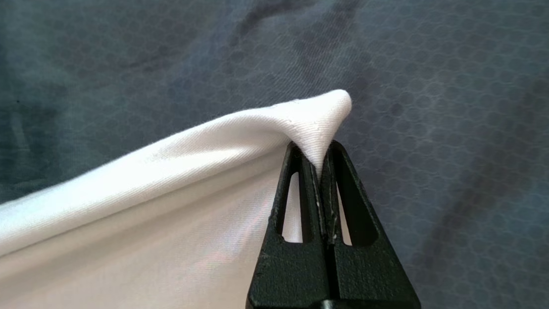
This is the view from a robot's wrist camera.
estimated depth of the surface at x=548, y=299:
14.2 centimetres.
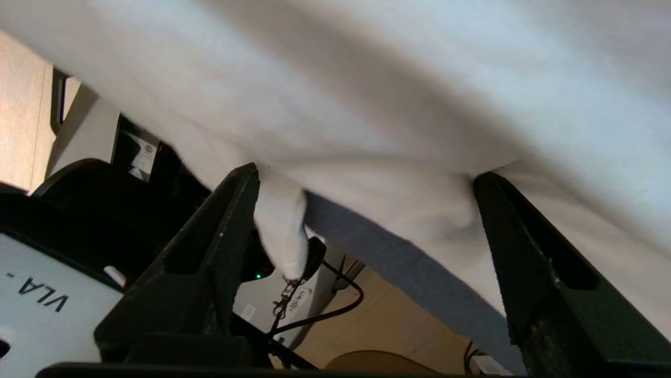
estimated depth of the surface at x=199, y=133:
12.9 centimetres.
